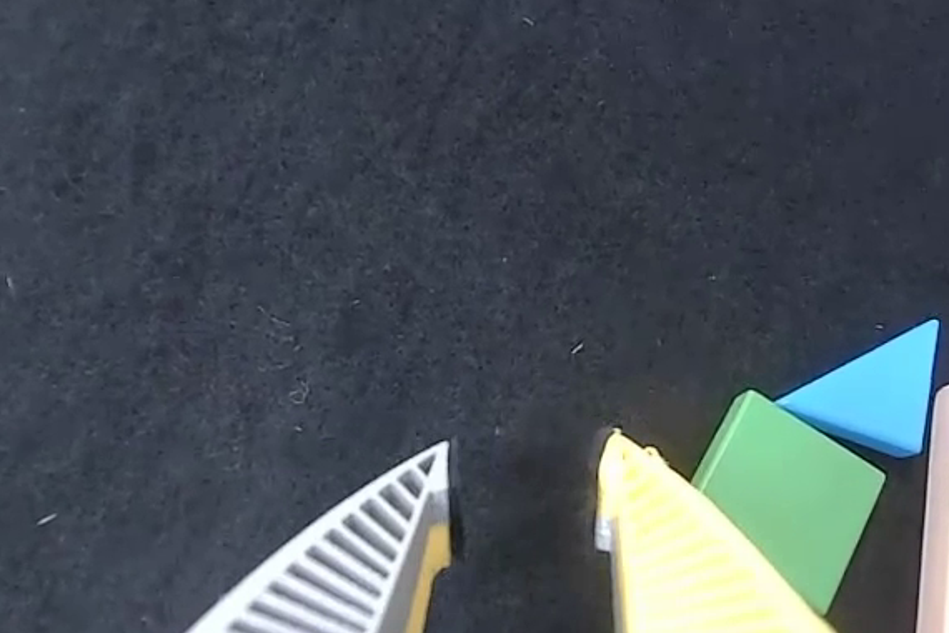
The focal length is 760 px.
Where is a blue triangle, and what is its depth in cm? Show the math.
Location: (876, 388)
Endpoints: (856, 359), (907, 456)
Size in pixels = sqrt((907 - 856)^2 + (456 - 359)^2) = 110 px
Actual size ≈ 2.4 cm
Depth = focal length * actual size / size in pixels = 760 * 2.4 / 110 = 16.6 cm
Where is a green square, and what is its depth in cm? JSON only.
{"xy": [790, 493], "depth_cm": 15.9}
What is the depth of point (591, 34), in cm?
20.2
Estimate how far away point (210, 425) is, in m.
0.160
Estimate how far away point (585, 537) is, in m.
0.162
